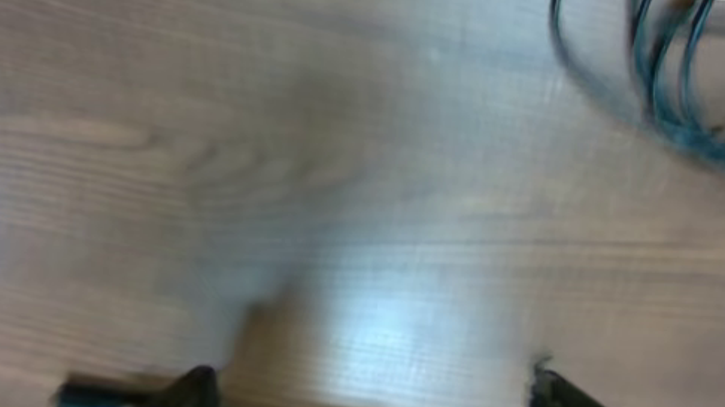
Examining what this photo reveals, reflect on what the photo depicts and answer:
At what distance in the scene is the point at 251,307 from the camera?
34.6cm

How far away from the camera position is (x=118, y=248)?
13.27 inches

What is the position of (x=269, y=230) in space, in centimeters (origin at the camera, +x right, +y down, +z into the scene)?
(-6.3, 1.8, 32.9)

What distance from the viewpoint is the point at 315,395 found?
366 millimetres

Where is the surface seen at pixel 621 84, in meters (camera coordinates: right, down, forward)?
(0.159, -0.073, 0.293)

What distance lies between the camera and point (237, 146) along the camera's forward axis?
0.314 meters

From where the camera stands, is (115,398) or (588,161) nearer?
(588,161)

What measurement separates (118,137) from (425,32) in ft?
0.668

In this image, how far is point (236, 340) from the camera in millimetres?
354

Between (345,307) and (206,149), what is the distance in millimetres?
142

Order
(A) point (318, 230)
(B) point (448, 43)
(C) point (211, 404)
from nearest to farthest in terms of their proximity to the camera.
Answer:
1. (C) point (211, 404)
2. (B) point (448, 43)
3. (A) point (318, 230)

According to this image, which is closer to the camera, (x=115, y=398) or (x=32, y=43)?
(x=32, y=43)

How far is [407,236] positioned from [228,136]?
0.133 metres

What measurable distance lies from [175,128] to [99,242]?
0.326 ft

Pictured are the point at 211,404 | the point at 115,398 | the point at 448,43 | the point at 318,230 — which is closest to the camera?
the point at 211,404

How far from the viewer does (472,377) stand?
0.357m

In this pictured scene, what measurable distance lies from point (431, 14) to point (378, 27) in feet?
0.106

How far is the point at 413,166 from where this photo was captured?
1.026 feet

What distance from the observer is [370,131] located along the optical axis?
0.308m

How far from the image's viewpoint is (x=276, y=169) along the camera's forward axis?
1.040 feet

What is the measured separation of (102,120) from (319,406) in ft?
0.831

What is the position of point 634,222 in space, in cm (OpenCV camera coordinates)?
(18.3, 1.3, 31.7)

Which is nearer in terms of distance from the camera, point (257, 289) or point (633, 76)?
point (633, 76)
